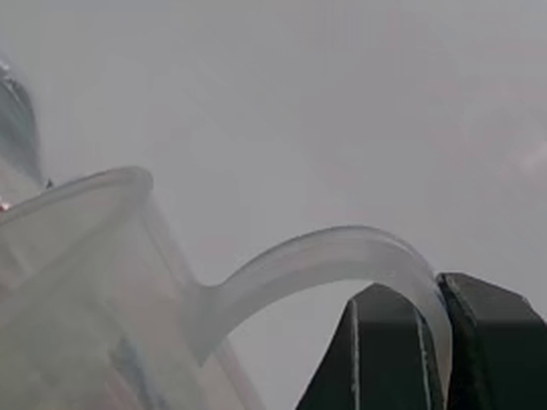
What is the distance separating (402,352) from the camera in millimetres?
76

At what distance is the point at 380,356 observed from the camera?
7.6 centimetres

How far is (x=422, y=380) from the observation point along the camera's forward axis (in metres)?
0.07

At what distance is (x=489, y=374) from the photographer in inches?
2.88

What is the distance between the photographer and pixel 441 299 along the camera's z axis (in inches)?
3.38

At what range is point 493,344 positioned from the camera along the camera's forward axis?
3.01 inches

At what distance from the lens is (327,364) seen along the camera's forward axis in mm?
78

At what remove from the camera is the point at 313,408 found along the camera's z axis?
0.07 meters
